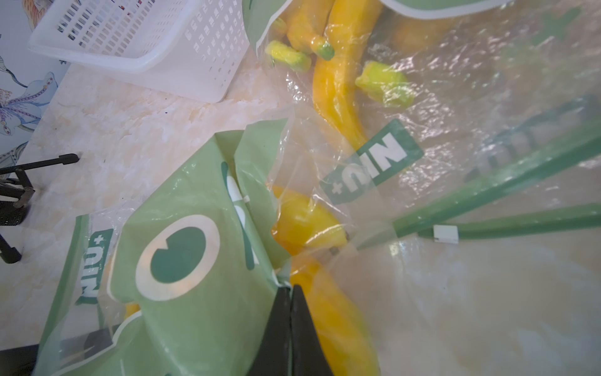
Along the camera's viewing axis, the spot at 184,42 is 18.3 cm out.
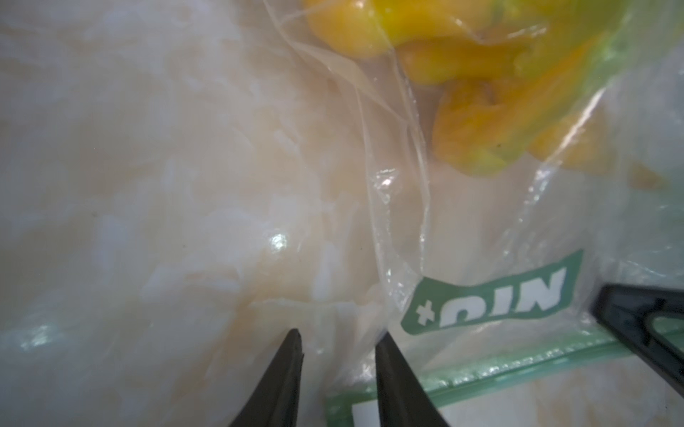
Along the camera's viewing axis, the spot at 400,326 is 11.3 cm out.
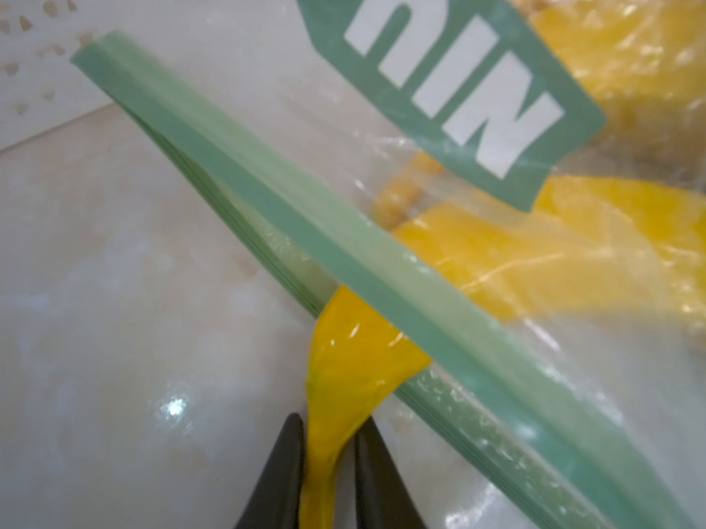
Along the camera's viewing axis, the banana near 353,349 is 8.3 cm out.
